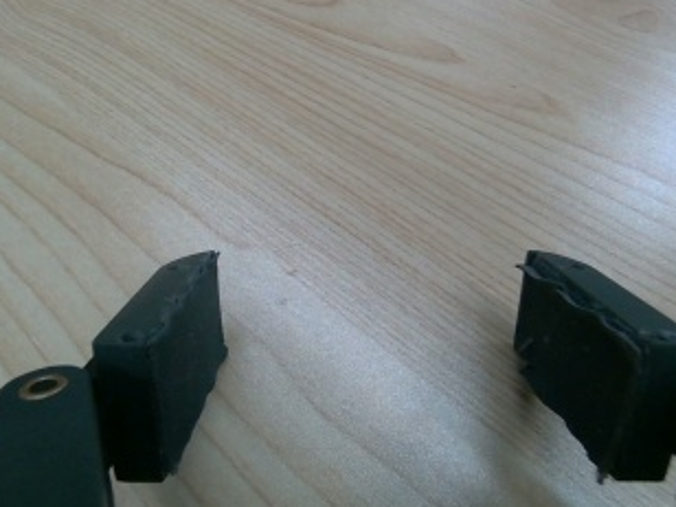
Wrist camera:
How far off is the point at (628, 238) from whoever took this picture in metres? About 0.121 meters.
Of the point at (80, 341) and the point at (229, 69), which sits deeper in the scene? The point at (229, 69).
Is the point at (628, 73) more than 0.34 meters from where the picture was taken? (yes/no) No.
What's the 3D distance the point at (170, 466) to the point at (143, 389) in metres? About 0.014 meters.
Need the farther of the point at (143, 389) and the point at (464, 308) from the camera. The point at (464, 308).
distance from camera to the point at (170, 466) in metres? About 0.066 meters.
